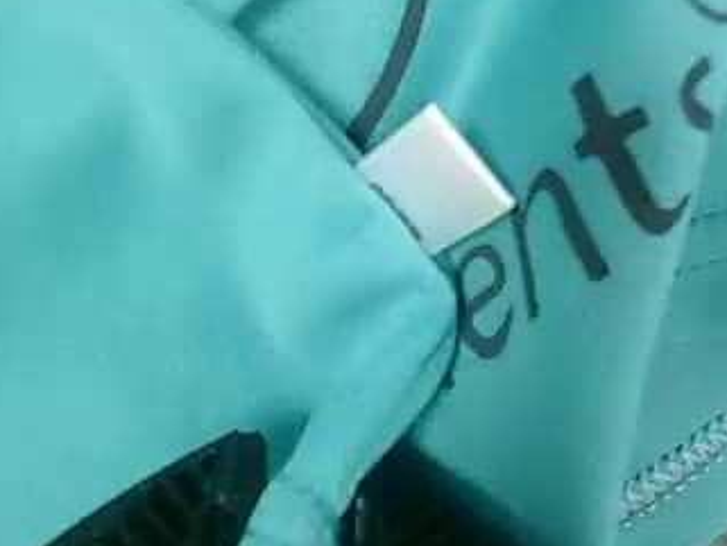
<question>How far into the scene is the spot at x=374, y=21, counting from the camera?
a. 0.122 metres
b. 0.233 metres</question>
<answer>a</answer>
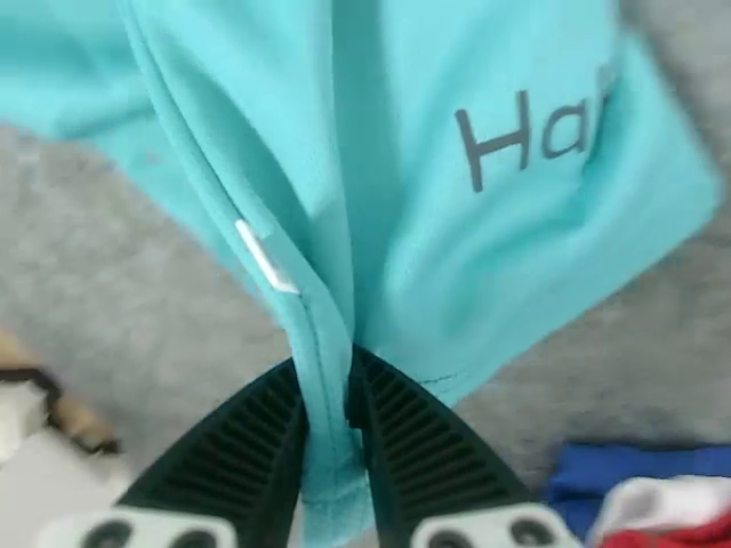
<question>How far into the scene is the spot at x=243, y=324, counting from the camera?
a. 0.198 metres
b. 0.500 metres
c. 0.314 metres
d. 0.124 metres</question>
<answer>a</answer>
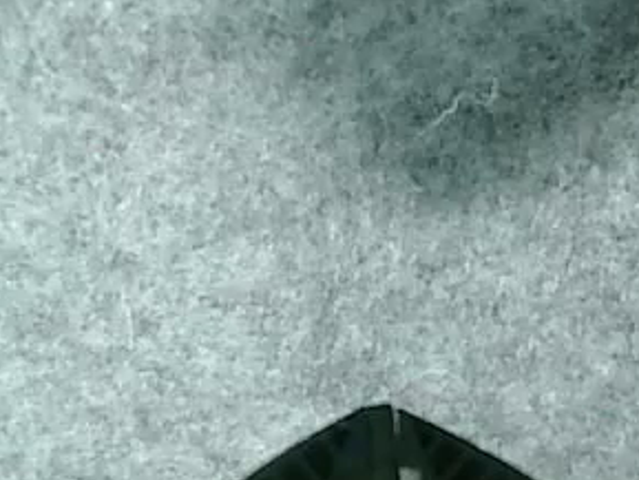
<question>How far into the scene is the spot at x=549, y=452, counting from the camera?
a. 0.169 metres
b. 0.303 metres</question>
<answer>a</answer>
